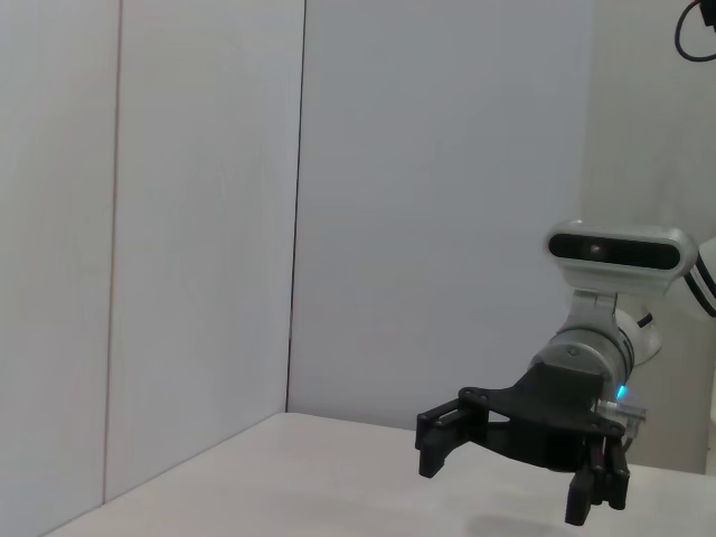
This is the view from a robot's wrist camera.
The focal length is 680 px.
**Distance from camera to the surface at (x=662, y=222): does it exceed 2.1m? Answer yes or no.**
No

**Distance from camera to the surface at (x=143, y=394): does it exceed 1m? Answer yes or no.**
No

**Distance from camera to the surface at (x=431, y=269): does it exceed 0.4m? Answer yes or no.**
Yes

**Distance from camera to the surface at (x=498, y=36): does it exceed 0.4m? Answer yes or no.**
Yes

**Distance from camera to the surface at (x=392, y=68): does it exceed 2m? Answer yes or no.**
No

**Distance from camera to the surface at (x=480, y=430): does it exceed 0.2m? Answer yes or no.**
Yes

